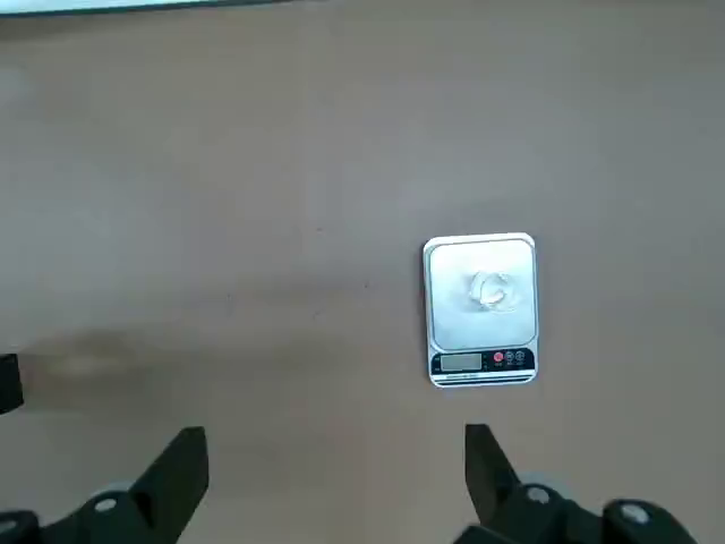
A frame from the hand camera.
How far sideways must you move the gripper to be aligned with the scale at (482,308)? Right 6 in
Tell me the along-axis distance from the gripper's tips to the scale. Around 16 in
